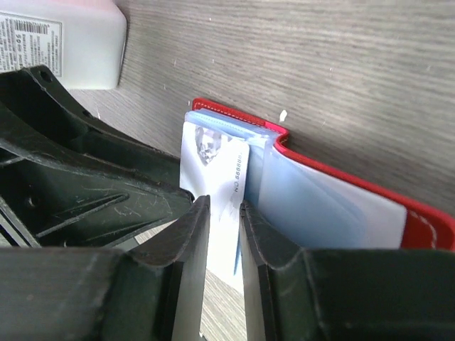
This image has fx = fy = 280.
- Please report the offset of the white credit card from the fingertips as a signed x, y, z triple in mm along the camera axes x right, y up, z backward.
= -5, 24, -6
